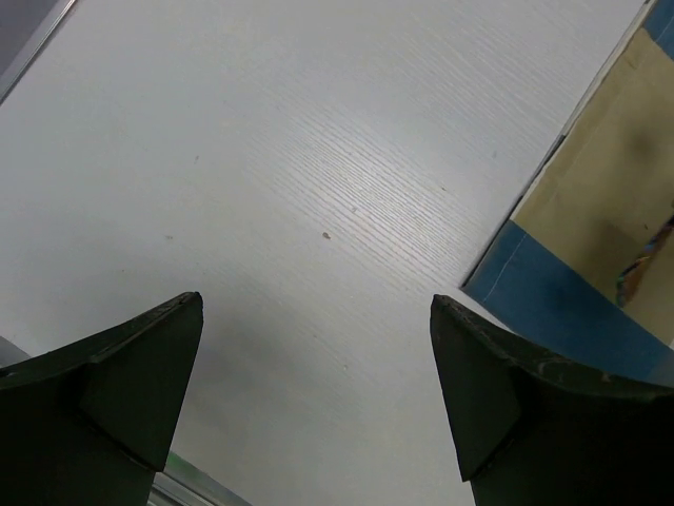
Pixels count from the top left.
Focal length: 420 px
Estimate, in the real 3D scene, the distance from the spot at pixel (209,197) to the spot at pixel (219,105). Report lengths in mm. Approximately 71 millimeters
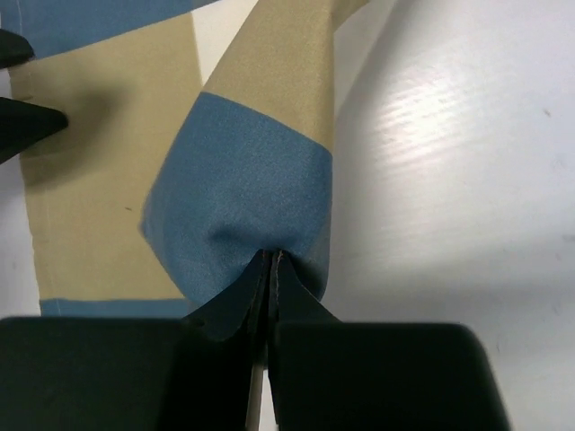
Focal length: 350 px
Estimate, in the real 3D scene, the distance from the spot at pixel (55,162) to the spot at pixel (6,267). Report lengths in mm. Approximately 114 millimeters
